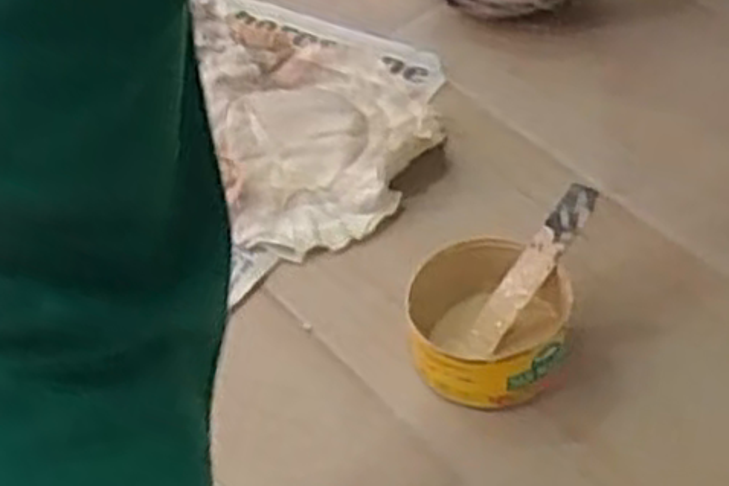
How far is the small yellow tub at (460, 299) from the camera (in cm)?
55.4
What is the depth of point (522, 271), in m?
0.555
